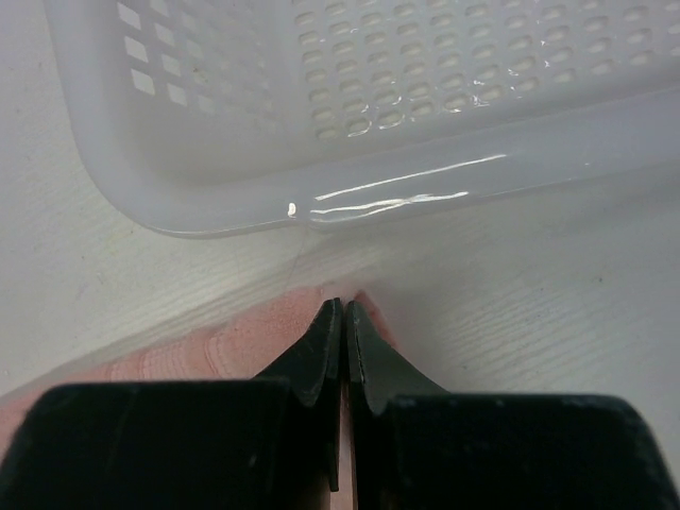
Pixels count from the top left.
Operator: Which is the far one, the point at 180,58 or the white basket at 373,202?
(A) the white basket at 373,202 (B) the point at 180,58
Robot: (B)
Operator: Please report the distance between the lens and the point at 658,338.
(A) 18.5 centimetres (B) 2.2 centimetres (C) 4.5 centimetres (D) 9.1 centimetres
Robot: (A)
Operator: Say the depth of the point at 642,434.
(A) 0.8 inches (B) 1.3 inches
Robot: (B)
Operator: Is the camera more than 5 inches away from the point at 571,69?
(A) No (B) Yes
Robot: (B)
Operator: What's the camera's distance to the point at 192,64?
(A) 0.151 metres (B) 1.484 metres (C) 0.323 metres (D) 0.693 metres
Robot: (A)
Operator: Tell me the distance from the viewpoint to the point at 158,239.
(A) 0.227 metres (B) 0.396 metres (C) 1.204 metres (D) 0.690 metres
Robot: (A)
